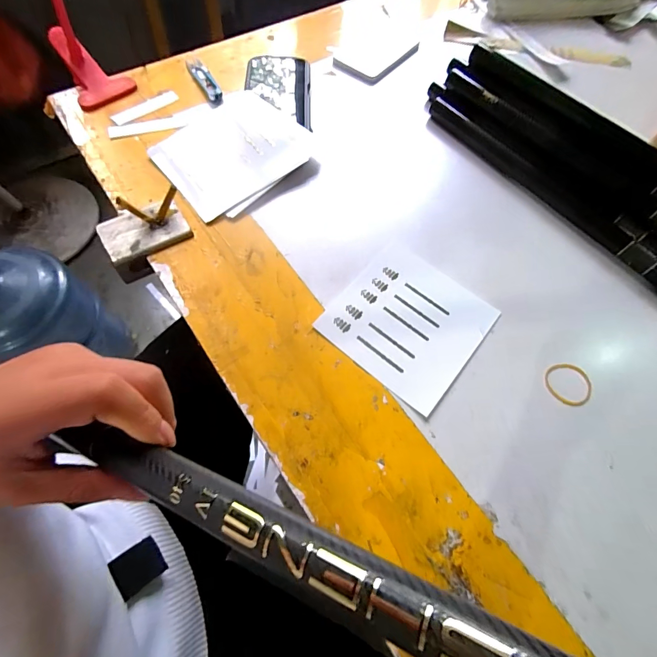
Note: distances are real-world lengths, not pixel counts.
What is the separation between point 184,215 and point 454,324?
0.298 m

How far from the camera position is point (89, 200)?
4.113 ft

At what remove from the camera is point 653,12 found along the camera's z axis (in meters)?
0.569

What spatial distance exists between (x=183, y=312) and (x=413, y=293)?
220 millimetres

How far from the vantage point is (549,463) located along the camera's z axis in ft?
1.021

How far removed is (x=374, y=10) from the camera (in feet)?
1.910

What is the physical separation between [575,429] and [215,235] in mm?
380

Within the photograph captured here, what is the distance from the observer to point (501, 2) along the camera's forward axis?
576 millimetres

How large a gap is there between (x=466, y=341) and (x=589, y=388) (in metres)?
0.111

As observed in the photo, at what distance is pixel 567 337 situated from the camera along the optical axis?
352 millimetres

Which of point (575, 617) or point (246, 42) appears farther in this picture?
point (246, 42)

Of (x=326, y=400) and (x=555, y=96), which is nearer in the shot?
(x=326, y=400)

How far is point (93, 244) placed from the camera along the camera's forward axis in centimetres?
120.3

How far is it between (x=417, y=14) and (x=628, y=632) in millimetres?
761

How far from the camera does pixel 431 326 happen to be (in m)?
0.356

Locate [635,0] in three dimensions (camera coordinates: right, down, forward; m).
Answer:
(0.464, -0.497, 0.571)

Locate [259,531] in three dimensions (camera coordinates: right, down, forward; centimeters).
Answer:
(-2.4, 7.2, 13.4)

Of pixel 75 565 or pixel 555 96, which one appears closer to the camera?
pixel 75 565

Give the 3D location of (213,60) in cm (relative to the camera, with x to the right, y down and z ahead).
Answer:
(-15.6, -36.4, 51.2)

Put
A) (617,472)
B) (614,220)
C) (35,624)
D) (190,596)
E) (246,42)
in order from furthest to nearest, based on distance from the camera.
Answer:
(246,42)
(614,220)
(190,596)
(617,472)
(35,624)

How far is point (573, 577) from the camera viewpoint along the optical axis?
0.275 metres

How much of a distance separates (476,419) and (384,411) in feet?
0.261

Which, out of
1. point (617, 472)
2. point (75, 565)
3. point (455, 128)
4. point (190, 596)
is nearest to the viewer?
point (75, 565)
